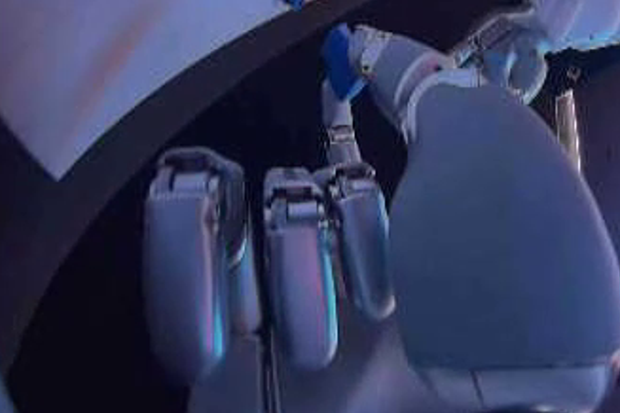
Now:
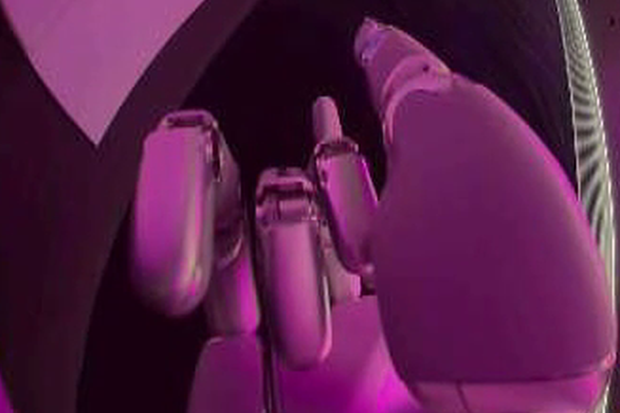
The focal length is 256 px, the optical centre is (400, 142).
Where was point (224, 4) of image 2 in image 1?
[236, 57]
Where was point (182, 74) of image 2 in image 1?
[174, 117]
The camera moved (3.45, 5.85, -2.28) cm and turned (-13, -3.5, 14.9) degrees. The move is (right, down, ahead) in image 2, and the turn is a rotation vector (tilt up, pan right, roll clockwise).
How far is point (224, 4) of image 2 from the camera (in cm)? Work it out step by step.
Same point in image 1: (236, 57)
Lens distortion: too large to triangulate
Estimated depth ≈ 26.9 cm
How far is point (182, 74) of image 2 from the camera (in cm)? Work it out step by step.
Same point in image 1: (174, 117)
Lens distortion: too large to triangulate
Estimated depth ≈ 24.7 cm
